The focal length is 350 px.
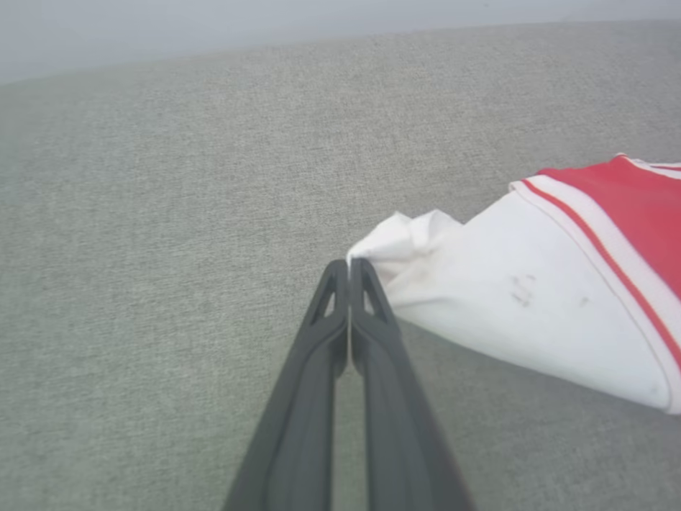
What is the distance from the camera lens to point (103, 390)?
155mm

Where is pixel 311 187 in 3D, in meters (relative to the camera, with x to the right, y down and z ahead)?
(-0.017, -0.039, 0.199)

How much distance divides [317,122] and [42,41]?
1.254ft

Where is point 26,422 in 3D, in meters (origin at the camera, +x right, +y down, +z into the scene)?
(-0.134, 0.071, 0.151)

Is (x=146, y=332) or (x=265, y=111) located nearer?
(x=146, y=332)

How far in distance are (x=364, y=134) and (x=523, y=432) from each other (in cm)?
17.9

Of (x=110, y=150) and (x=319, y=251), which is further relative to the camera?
(x=110, y=150)

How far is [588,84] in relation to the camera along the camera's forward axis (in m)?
0.238

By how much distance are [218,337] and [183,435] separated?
4.0cm

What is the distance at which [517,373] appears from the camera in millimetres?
150

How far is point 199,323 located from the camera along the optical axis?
0.166 metres

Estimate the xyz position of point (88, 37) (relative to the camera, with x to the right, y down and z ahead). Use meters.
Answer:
(-0.281, -0.242, 0.385)

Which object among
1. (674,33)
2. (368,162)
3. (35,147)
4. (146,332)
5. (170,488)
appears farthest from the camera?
(674,33)

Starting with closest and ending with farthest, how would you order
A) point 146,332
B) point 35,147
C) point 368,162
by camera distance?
point 146,332 < point 368,162 < point 35,147

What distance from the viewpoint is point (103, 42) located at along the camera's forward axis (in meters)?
0.392

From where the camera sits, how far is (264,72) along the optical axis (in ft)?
0.852

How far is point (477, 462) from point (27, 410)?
0.190 meters

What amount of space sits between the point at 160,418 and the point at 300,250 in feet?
0.309

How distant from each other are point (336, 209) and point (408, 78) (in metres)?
0.128

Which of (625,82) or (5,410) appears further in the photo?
(625,82)

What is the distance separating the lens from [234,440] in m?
0.144

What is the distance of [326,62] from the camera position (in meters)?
0.262

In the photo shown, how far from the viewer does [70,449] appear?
0.480 feet
